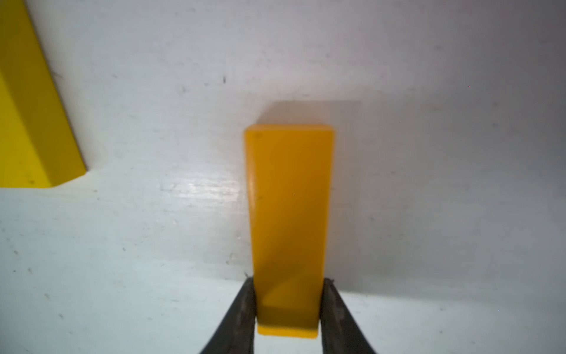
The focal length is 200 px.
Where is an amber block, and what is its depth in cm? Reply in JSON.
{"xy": [289, 198], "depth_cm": 7.0}
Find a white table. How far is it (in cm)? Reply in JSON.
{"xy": [429, 153], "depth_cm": 7.4}
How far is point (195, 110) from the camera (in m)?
0.074
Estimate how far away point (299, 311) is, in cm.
8.6
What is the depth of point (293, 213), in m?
0.072
